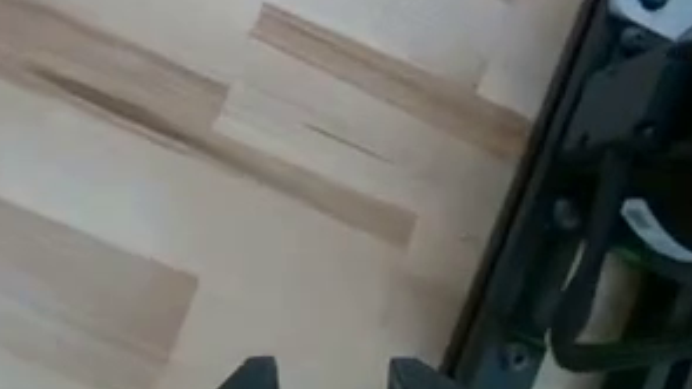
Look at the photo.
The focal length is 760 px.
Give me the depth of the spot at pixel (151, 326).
233 mm

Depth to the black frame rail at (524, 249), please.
238 mm

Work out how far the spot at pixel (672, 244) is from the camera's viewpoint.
210 mm

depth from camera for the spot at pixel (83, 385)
227 mm

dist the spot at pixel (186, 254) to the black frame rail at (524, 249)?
104 mm

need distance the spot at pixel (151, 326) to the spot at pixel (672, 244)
151 mm

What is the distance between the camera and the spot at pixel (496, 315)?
232 mm

